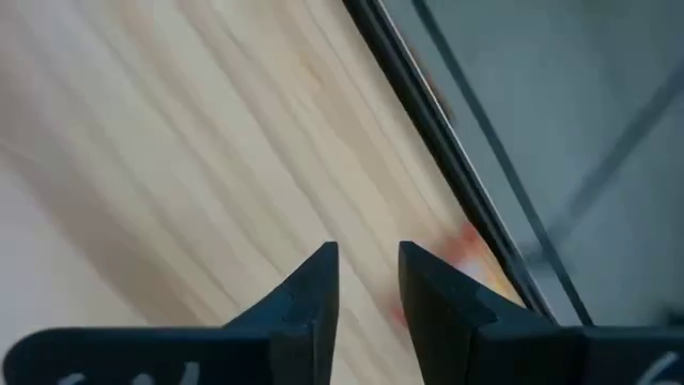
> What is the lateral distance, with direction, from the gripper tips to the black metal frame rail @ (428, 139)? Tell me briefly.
That's 7.7 centimetres to the right.
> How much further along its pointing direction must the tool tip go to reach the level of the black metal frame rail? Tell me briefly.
24.8 centimetres more.
